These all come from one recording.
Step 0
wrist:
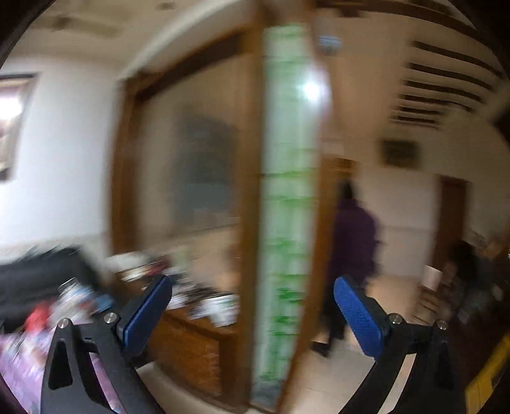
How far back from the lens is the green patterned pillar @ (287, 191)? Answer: 0.66 m
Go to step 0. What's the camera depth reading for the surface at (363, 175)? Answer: 3.50 m
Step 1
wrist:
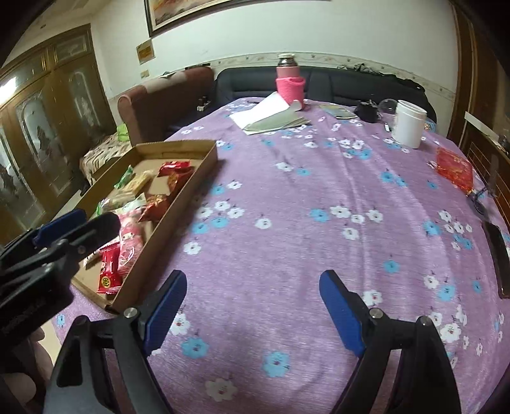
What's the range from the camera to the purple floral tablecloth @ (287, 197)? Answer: 0.26 m
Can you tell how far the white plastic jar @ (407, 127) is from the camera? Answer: 0.32 m
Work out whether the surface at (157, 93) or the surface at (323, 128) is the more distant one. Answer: the surface at (157, 93)
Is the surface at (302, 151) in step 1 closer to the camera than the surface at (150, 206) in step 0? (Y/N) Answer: Y
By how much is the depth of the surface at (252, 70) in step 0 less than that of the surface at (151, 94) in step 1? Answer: 0.43 m
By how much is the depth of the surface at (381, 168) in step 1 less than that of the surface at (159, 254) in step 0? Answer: 0.99 m
